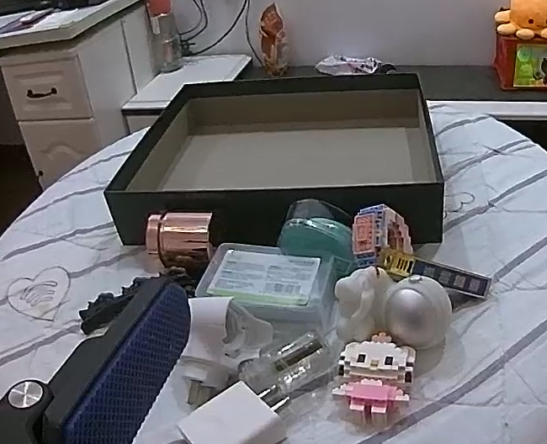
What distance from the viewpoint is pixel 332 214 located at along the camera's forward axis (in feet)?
1.267

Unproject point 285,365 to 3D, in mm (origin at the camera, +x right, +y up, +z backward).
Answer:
(5, -88, -313)

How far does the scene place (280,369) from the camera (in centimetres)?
31.2

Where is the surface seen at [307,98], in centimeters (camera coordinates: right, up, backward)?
(3.8, 14.1, -58.8)

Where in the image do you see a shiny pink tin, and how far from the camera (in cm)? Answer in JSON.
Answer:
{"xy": [177, 235], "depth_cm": 39.0}

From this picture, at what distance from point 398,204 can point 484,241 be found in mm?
79

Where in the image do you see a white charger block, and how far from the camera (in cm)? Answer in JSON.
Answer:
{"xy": [232, 429], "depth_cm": 27.4}

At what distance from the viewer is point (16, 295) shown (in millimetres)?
413

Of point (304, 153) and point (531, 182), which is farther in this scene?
point (304, 153)

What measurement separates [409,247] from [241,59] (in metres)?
1.416

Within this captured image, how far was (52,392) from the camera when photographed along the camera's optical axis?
8.1 cm

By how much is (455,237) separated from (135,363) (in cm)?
35.0

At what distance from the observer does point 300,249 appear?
1.220ft

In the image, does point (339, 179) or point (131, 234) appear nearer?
point (131, 234)

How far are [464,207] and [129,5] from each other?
53.75 inches

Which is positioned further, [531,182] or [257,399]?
[531,182]

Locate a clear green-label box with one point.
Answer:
[266,282]

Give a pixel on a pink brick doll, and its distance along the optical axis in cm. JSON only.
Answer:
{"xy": [373, 378], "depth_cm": 28.7}

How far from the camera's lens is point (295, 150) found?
0.554 metres

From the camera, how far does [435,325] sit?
30.1 centimetres

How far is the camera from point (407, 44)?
1537 millimetres
